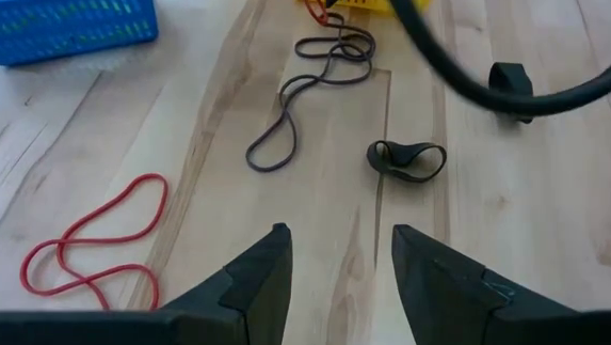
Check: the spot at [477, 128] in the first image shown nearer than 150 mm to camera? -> no
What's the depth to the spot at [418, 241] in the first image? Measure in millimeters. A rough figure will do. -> Depth: 89 mm.
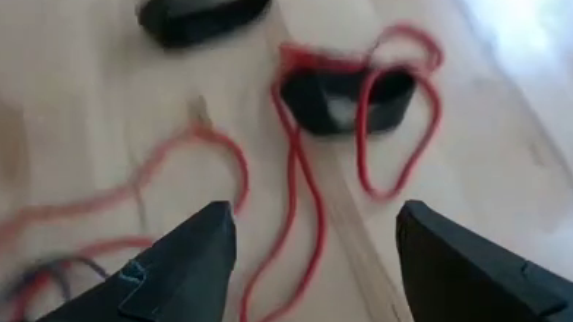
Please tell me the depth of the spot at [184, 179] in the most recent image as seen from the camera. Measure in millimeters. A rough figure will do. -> About 169 mm.
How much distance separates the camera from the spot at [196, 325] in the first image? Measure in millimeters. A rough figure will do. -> 39 mm, roughly.
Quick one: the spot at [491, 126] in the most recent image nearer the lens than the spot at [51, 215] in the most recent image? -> no
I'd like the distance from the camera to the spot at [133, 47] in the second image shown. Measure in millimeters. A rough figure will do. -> It's 186 mm away.
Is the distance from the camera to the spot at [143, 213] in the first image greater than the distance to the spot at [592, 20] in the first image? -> no
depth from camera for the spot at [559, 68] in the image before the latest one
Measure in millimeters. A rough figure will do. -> I'd estimate 290 mm.
